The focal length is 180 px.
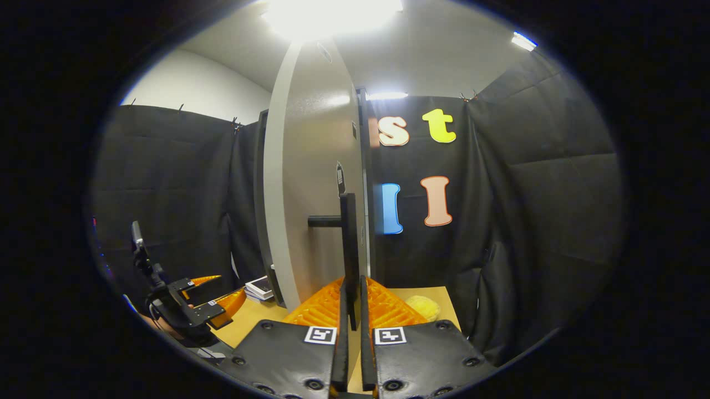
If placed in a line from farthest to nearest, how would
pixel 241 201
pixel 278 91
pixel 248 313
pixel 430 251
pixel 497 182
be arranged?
pixel 241 201 → pixel 430 251 → pixel 497 182 → pixel 248 313 → pixel 278 91

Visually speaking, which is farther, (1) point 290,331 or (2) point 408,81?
(2) point 408,81

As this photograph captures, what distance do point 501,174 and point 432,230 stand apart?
1.595ft

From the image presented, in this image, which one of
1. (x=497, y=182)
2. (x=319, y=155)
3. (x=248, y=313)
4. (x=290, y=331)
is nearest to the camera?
(x=290, y=331)

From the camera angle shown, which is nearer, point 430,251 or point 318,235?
point 318,235

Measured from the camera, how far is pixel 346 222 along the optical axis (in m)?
0.119

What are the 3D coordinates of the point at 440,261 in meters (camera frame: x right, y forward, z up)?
(0.454, 0.838, -0.356)

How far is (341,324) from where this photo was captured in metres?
0.068

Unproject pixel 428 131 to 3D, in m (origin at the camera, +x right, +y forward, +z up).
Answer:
(0.412, 0.876, 0.469)

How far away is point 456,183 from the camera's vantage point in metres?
0.834

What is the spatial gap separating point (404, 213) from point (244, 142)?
121.1 cm

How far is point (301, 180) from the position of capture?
128mm

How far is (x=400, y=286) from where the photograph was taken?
2.861ft

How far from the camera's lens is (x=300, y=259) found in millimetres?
117

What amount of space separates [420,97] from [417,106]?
4.14 inches

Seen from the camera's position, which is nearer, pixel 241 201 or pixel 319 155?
pixel 319 155

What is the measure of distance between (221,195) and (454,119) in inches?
64.76

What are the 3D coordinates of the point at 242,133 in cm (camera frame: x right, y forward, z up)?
(-86.0, 104.2, 59.7)

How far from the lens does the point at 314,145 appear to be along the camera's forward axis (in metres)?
0.150

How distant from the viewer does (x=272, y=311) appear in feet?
1.790

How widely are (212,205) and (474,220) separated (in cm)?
168.1

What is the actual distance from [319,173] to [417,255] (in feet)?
2.839

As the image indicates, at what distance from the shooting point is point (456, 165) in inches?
32.94
